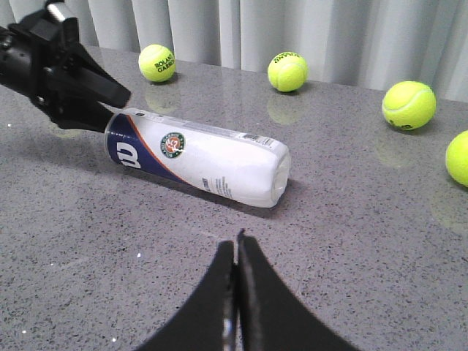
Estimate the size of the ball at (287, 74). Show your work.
Physical span ≈ 6.6 cm
Endpoints: (287, 52), (287, 91)
Span in pixels = 91 - 52 = 39 px
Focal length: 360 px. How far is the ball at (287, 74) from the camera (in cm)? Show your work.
Depth = focal length * physical span / span in pixels = 360 * 6.6 / 39 = 60.9 cm
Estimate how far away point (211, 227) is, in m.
0.37
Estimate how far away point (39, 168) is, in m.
0.47
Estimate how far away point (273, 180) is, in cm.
34.1
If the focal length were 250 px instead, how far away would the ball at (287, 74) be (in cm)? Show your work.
Depth = focal length * physical span / span in pixels = 250 * 6.6 / 39 = 42.3 cm
